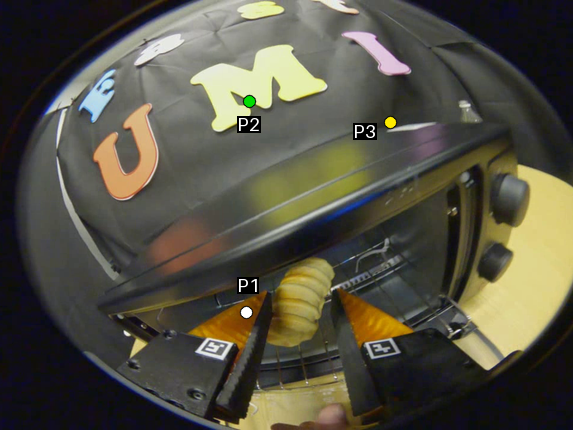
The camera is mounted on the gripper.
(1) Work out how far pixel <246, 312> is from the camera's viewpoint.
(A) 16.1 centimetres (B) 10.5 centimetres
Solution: B
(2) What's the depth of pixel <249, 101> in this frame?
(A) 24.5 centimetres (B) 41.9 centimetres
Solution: B
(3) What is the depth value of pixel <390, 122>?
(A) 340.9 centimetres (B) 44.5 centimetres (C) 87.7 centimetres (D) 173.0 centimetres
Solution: B
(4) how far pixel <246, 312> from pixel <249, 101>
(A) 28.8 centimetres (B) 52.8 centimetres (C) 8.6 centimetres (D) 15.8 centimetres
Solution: B
